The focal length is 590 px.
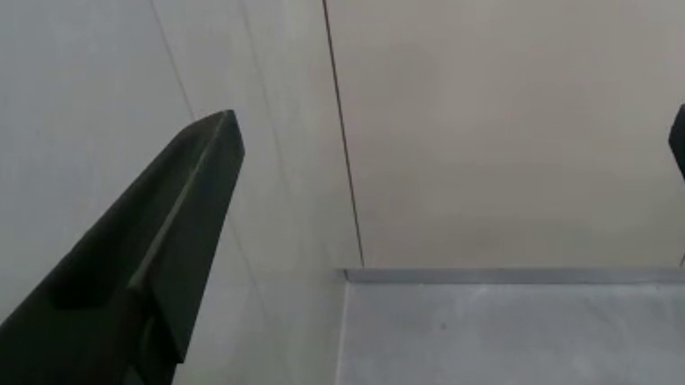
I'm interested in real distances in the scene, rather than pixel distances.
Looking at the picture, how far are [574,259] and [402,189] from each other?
0.824ft

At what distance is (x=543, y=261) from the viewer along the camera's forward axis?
722 millimetres

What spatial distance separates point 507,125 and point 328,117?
0.17m

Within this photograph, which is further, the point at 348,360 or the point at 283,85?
the point at 348,360

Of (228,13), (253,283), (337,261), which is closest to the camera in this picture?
(228,13)

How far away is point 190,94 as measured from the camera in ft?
1.00

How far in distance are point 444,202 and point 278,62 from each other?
278 mm

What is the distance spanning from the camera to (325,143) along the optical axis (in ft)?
1.96

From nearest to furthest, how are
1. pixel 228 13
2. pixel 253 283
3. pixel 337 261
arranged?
pixel 228 13, pixel 253 283, pixel 337 261

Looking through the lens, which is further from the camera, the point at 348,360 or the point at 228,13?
the point at 348,360

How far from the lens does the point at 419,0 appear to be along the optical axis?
468 millimetres

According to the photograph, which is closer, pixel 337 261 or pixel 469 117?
pixel 469 117

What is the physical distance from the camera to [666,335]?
2.482 ft

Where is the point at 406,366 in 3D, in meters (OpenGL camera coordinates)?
(0.087, -0.228, -0.784)

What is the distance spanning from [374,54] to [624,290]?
1.803ft

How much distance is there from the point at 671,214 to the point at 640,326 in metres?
0.21

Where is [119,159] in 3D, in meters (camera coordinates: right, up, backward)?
(-0.088, 0.014, -0.247)

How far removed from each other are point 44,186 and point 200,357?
0.17 meters

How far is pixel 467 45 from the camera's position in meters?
0.49

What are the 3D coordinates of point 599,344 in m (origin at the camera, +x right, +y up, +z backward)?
(0.346, -0.205, -0.763)

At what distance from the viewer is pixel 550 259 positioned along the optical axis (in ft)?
2.35

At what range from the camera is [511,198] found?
0.64 m

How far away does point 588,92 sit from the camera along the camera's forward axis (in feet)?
1.71
